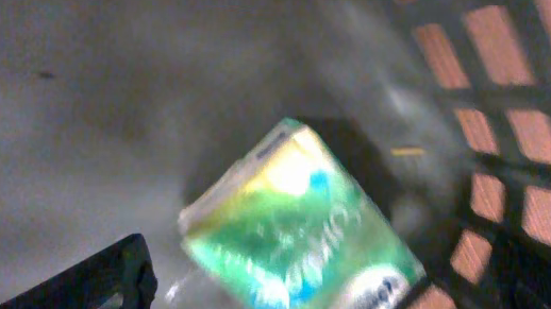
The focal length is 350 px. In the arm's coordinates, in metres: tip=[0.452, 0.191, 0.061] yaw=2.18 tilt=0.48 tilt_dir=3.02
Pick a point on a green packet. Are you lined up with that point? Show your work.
Green packet: pixel (290, 236)
Where the gripper would land: (312, 240)
Error right in the image ~ -0.006 m
Error up in the image ~ 0.002 m
Image right, in the arm's axes = (cos(yaw), sin(yaw)) = (cos(2.18), sin(2.18)) = (-0.572, 0.820)
Image up, in the arm's axes = (-sin(yaw), cos(yaw)) = (-0.820, -0.572)
Move = error right * image right + error up * image up = -0.006 * (-0.572, 0.820) + 0.002 * (-0.820, -0.572) = (0.002, -0.006) m
Target = tip + move = (0.452, 0.191) + (0.002, -0.006) = (0.454, 0.185) m
Length of the move = sqrt(0.002**2 + (-0.006)**2) = 0.006 m
Lined up (within 0.02 m)? 0.006 < 0.02, so yes
